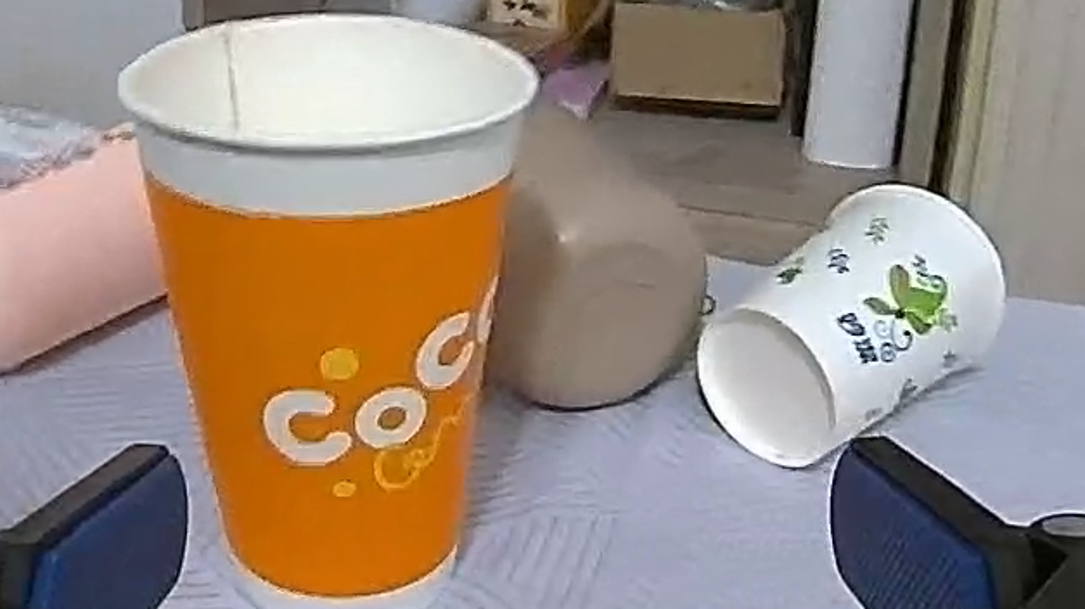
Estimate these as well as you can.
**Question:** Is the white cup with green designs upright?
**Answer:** No, on its side

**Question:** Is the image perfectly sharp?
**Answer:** No, it looks a little soft and grainy.

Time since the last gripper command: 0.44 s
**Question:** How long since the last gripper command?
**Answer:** 0.44 s

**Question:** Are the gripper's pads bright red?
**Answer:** No, the gripper's pads are dark blue.

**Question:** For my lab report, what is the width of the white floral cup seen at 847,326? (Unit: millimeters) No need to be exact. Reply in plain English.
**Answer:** That'd be about 57 millimeters.

